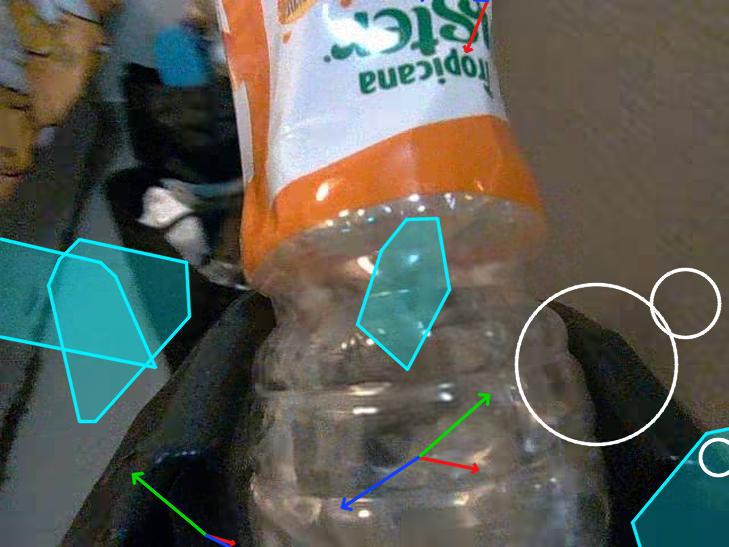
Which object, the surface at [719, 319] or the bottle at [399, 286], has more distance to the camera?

The surface at [719, 319], by depth.

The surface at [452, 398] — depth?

It's about 2.5in away.

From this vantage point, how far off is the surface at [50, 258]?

It's 32.3in away.

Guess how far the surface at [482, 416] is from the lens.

I'd estimate 2.5in.

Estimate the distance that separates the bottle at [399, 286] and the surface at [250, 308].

1.0in or so.

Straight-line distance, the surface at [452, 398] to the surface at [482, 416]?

Approximately 0.2in.

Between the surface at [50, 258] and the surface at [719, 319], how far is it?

Looks like 37.4in.

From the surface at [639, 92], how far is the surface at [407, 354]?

It's about 12.8in.

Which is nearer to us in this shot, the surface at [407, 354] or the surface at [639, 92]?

The surface at [407, 354] is nearer.

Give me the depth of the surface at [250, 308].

Close to 3.0in.

